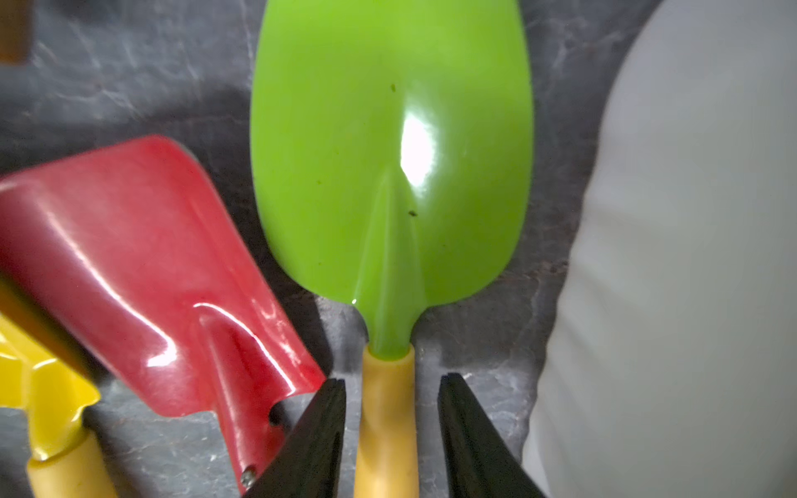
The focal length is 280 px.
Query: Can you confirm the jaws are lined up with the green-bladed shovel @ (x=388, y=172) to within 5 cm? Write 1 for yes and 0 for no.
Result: 0
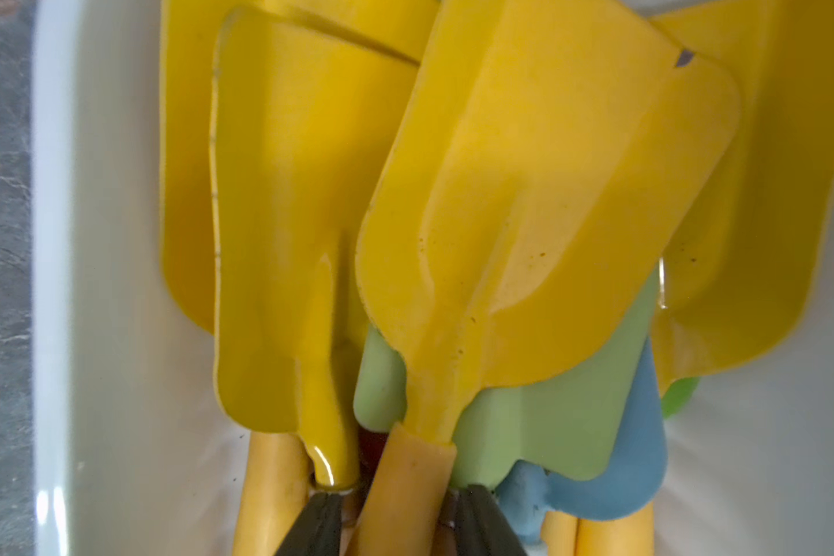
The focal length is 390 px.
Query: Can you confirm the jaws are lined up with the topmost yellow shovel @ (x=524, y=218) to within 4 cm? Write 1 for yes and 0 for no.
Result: 0
